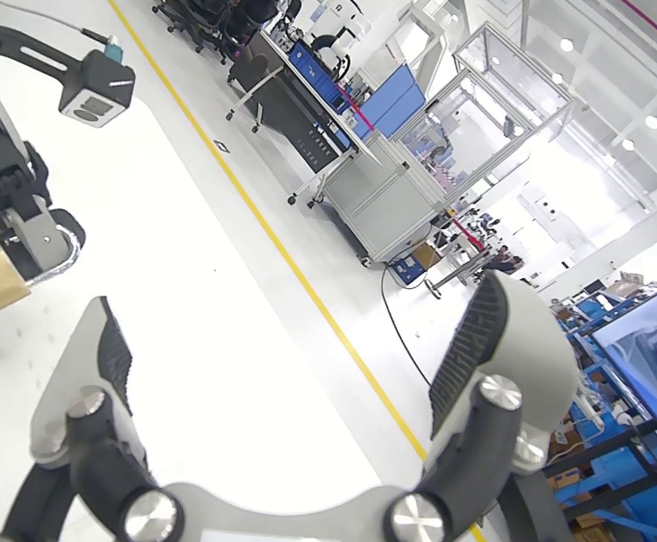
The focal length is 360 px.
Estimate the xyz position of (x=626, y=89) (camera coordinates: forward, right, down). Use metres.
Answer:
(5.184, 4.070, -2.477)

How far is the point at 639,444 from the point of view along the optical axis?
5.974 feet

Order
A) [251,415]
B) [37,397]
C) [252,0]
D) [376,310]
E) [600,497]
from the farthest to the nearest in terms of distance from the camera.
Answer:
[252,0] > [376,310] > [600,497] > [251,415] > [37,397]

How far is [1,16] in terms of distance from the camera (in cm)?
153.4

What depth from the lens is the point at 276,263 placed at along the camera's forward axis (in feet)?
7.091

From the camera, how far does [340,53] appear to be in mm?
3627

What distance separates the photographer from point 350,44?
3.623m

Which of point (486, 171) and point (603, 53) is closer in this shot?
point (486, 171)

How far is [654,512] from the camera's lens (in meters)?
2.031

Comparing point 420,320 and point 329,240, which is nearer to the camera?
point 329,240

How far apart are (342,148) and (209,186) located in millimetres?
1240

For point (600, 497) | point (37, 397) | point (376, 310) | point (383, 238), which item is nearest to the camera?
point (37, 397)

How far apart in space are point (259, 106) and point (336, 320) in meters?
2.133

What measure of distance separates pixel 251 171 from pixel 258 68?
140.9cm

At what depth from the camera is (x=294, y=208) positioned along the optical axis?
2.916 metres

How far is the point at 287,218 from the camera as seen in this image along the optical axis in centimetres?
267.8

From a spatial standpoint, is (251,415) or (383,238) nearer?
(251,415)

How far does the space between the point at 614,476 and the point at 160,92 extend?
3.696 metres

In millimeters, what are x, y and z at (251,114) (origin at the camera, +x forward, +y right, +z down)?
(3603, -756, -1622)

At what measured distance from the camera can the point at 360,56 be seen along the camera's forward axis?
6.144 meters

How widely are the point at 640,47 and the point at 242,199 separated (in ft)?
16.844

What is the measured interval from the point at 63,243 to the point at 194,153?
2.248m

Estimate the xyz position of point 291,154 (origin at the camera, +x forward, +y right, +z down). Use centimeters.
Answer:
(373.7, -34.8, -122.3)
